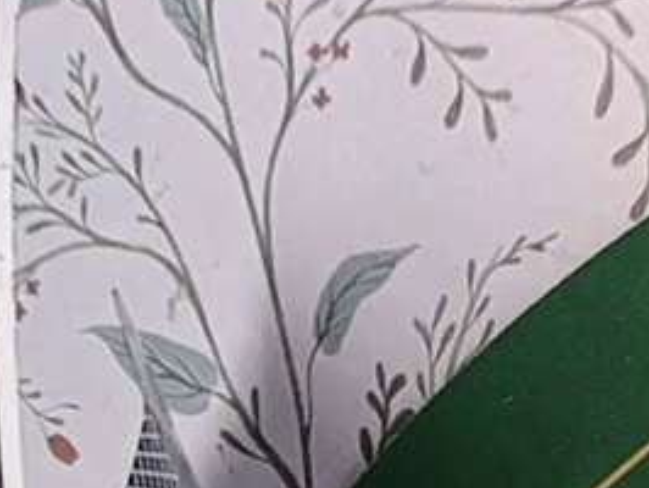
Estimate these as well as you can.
**the depth at pixel (506, 54)? A rough figure will do.**
16cm

**How far is pixel (211, 230) from me, looking through this camera? A rough figure will do.**
18cm

**Quick one: pixel (559, 162) or pixel (23, 89), which is farther out from the camera?**
pixel (23, 89)

**Can you estimate how far pixel (211, 230) is from pixel (396, 150)? A rough figure will do.**
4cm

**How far would I have to move to get from pixel (23, 89) to pixel (506, 54) in a straight line? A rough figure will do.**
11cm

**Checking: how far is pixel (396, 150) from my camera right now? A rough figure will do.**
17cm

**How far back from the lens is pixel (577, 40)? A rough figure will do.**
16cm

